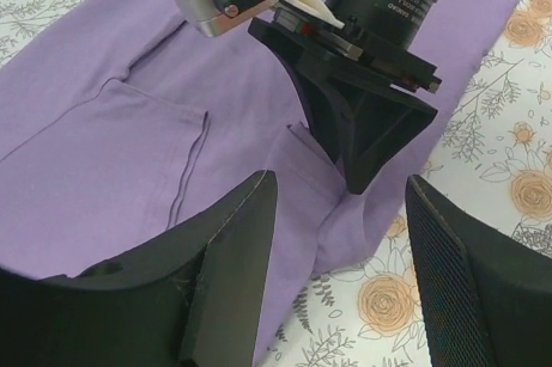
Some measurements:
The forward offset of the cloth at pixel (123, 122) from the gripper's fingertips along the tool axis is 0.164 meters.
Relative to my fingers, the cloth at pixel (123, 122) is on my left.
